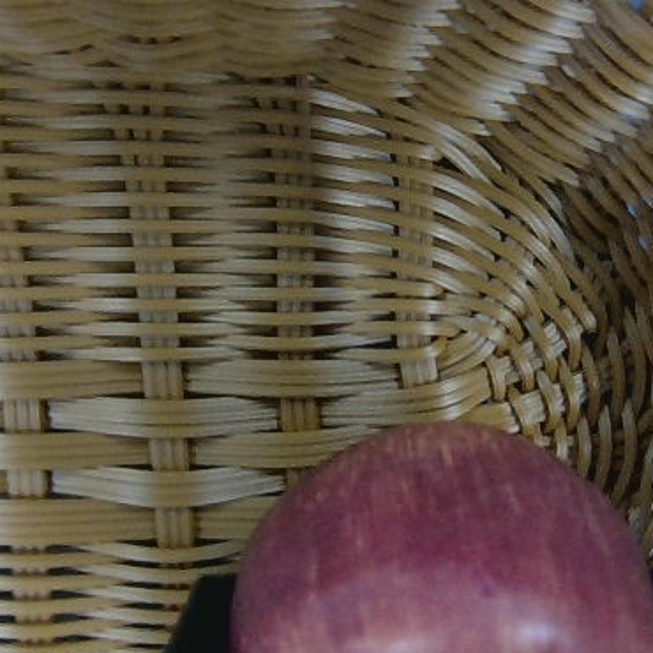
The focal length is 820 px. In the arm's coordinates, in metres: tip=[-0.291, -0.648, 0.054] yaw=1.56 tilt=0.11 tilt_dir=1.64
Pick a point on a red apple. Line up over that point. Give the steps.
Red apple: at (454, 593)
Where the gripper would land: (408, 527)
Error right in the image ~ -0.004 m
Error up in the image ~ 0.021 m, ignoring height (the point only appears below the landing spot because of the viewpoint)
Image right, in the arm's axes = (cos(yaw), sin(yaw)) = (cos(1.56), sin(1.56)) = (0.011, 1.000)
Image up, in the arm's axes = (-sin(yaw), cos(yaw)) = (-1.000, 0.011)
Move = error right * image right + error up * image up = -0.004 * (0.011, 1.000) + 0.021 * (-1.000, 0.011) = (-0.021, -0.004) m
Target = tip + move = (-0.291, -0.648) + (-0.021, -0.004) = (-0.312, -0.652) m
Distance to move = sqrt((-0.021)**2 + (-0.004)**2) = 0.021 m
Already lined up (within 0.02 m)? 0.021 >= 0.02, so no
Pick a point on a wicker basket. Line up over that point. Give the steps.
Wicker basket: at (165, 239)
Where the gripper would land: (408, 527)
Error right in the image ~ -0.054 m
Error up in the image ~ 0.071 m
Image right, in the arm's axes = (cos(yaw), sin(yaw)) = (cos(1.56), sin(1.56)) = (0.011, 1.000)
Image up, in the arm's axes = (-sin(yaw), cos(yaw)) = (-1.000, 0.011)
Move = error right * image right + error up * image up = -0.054 * (0.011, 1.000) + 0.071 * (-1.000, 0.011) = (-0.072, -0.053) m
Target = tip + move = (-0.291, -0.648) + (-0.072, -0.053) = (-0.363, -0.701) m
Distance to move = sqrt((-0.072)**2 + (-0.053)**2) = 0.089 m
Already lined up (within 0.02 m)? 0.089 >= 0.02, so no
